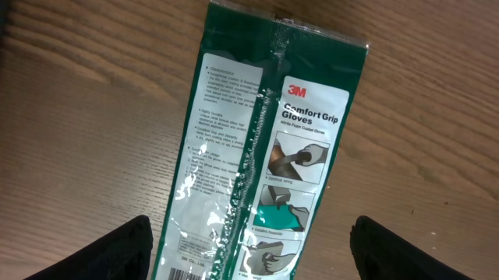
Input: In this picture, the pack located at (279, 66) is left of the gripper or right?
A: left B: right
Output: B
Input: camera to the pack located at (279, 66) distance pls
A: 21.2 centimeters B: 44.7 centimeters
Output: A
